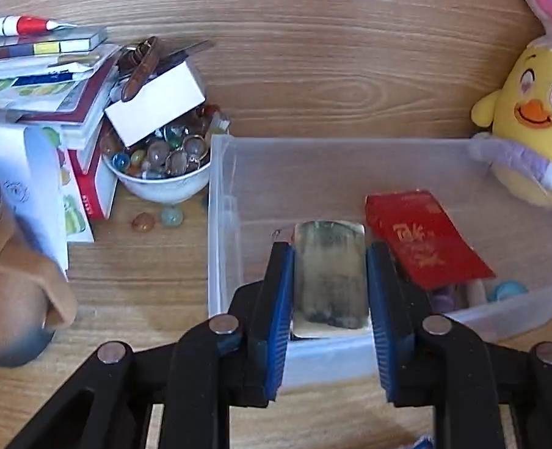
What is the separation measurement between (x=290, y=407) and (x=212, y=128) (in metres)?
0.217

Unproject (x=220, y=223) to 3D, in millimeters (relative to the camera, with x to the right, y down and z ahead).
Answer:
(-32, 0, 214)

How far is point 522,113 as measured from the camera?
29.4 centimetres

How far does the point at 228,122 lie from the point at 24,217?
179 millimetres

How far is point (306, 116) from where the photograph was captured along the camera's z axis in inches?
14.45

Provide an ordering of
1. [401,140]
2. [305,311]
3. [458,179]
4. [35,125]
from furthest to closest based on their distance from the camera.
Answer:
[458,179] → [401,140] → [35,125] → [305,311]

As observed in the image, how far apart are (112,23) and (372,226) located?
27.9 centimetres

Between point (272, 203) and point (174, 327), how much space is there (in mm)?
130

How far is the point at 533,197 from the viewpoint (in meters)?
0.259

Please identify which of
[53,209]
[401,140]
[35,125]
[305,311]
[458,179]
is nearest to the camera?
[305,311]

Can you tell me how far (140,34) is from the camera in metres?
0.282

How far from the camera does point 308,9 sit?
0.286 metres

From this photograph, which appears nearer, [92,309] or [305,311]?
[305,311]

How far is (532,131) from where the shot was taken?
283 millimetres

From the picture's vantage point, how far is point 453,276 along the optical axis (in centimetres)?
20.9

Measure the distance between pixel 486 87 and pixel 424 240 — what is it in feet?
0.819

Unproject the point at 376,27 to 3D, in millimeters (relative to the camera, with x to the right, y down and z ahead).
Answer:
(91, -183, 305)

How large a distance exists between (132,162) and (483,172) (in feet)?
1.024

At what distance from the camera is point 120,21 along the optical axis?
0.270 meters

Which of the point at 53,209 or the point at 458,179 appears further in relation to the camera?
the point at 458,179

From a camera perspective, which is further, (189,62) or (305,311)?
(189,62)

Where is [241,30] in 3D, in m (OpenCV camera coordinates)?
(-0.034, -0.166, 0.294)

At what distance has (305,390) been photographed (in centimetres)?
22.2
